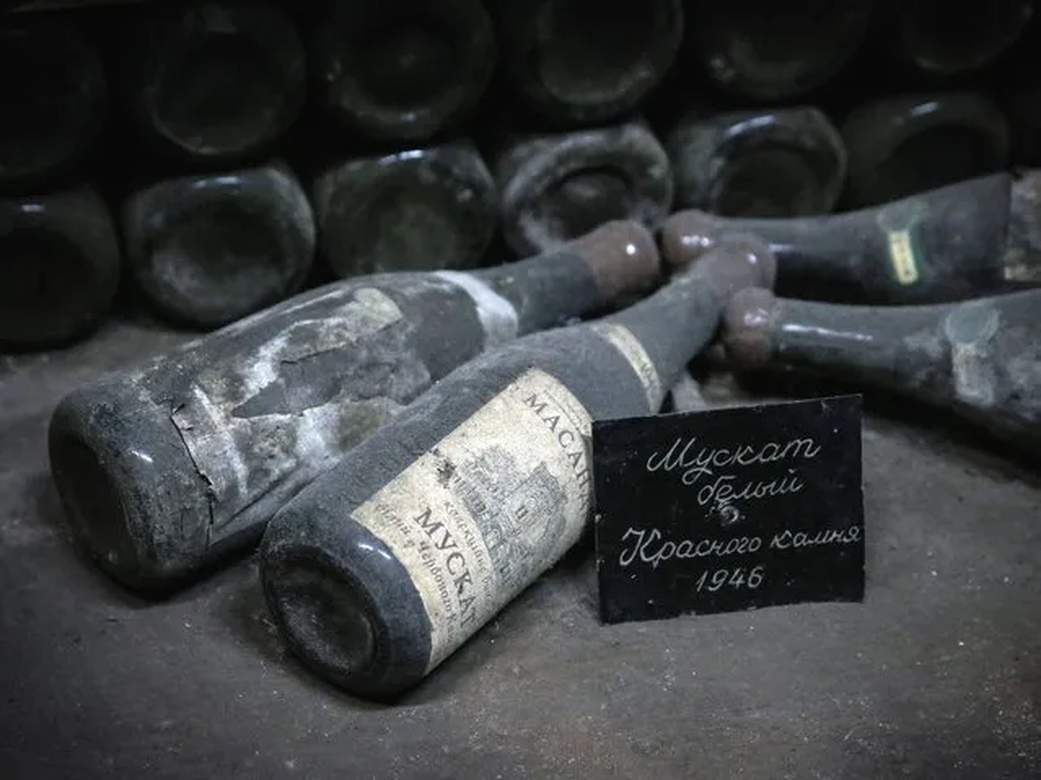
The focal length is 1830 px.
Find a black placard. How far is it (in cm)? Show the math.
Pixel: (727, 510)
Edges: (597, 536), (860, 484)
Span in the image = √((860 - 597)² + (536 - 484)²) = 268 px
Actual span ≈ 11.2 cm
Depth = focal length · actual span / span in the image = 1830 · 11.2 / 268 = 76.5 cm
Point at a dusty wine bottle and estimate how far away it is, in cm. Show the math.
Pixel: (294, 399)
Edges: (69, 512), (641, 228)
Span in the image = √((641 - 69)² + (512 - 228)²) = 639 px
Actual span ≈ 27.3 cm
Depth = focal length · actual span / span in the image = 1830 · 27.3 / 639 = 78.2 cm
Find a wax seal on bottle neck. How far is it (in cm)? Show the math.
Pixel: (619, 258)
Edges: (569, 241), (657, 274)
Span in the image = √((657 - 569)² + (274 - 241)²) = 94 px
Actual span ≈ 4.8 cm
Depth = focal length · actual span / span in the image = 1830 · 4.8 / 94 = 93.4 cm
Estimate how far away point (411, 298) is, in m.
0.840
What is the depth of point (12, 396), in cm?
93.9
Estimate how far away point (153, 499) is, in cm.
74.5
